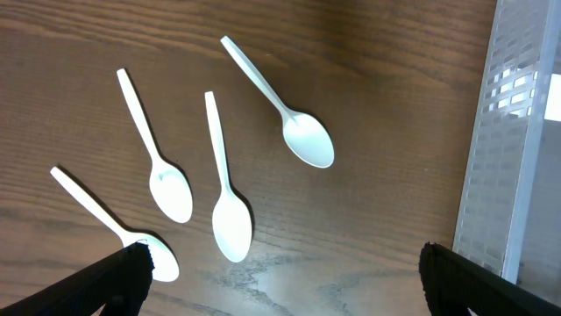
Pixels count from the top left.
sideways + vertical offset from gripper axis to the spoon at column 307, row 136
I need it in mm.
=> Right 24 millimetres, down 30 millimetres
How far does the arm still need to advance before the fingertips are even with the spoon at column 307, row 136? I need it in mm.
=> 186 millimetres
